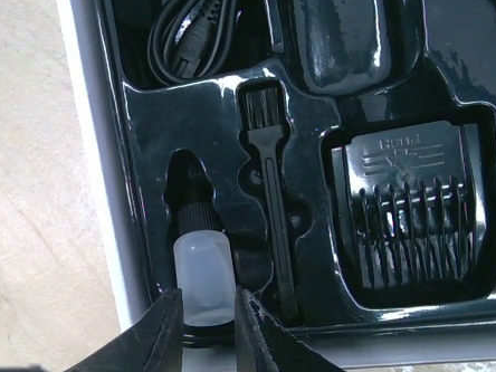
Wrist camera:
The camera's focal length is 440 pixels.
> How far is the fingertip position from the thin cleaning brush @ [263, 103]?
Roughly 6.9 cm.
